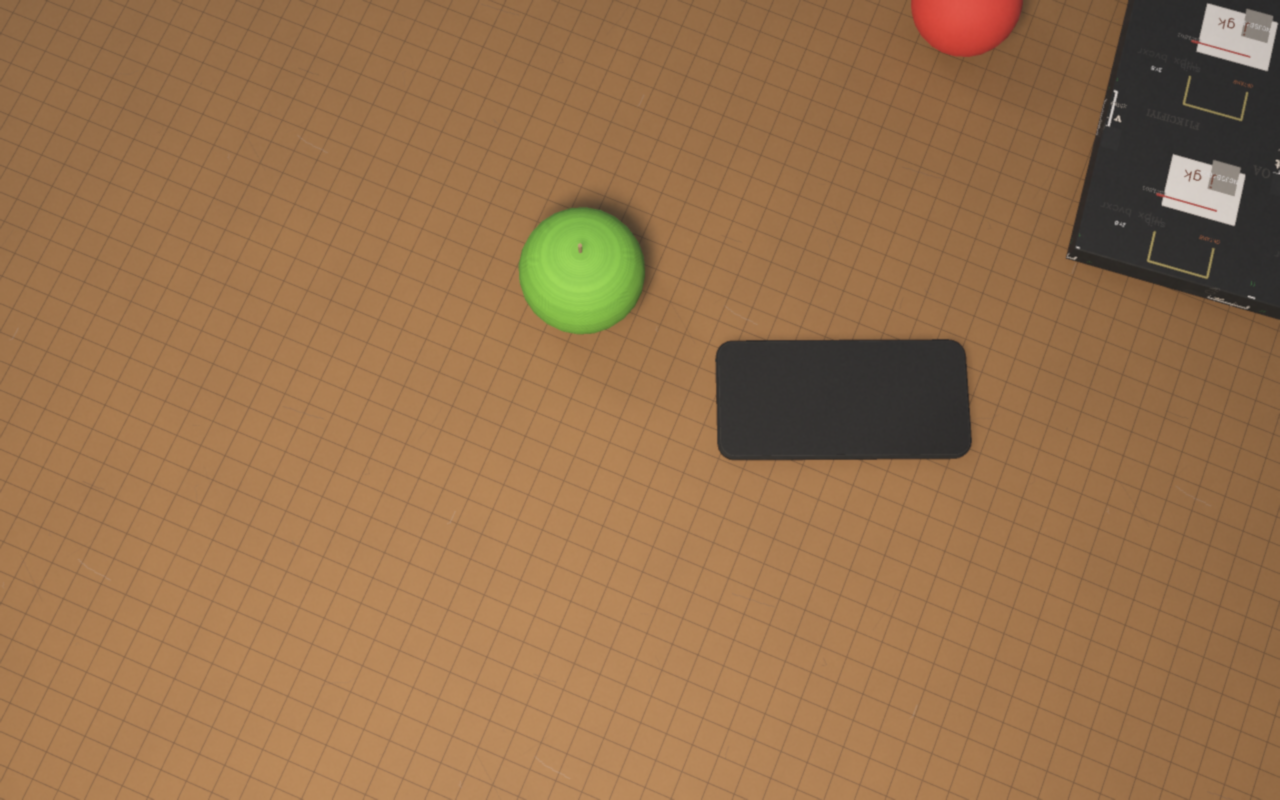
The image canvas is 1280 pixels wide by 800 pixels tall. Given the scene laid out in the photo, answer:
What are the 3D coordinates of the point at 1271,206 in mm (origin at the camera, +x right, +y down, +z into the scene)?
(406, -125, 900)

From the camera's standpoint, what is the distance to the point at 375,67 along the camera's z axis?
0.936 m

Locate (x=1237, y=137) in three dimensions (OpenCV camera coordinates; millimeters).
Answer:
(389, -171, 911)

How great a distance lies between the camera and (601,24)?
94.6cm

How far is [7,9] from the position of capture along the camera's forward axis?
0.942 metres

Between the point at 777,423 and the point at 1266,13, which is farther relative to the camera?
the point at 1266,13

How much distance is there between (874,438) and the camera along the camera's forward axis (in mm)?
871

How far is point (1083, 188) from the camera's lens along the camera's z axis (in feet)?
3.013

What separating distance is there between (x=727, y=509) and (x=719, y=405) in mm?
65

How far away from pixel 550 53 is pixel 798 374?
10.87 inches

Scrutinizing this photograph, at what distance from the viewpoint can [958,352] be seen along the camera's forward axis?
2.906 feet

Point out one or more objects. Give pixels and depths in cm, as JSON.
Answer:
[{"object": "phone", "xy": [842, 400], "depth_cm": 87.7}]

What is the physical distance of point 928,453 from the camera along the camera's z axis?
2.853 ft

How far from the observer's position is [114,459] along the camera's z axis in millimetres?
870

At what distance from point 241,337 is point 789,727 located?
0.420 meters

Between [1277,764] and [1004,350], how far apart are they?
296 millimetres
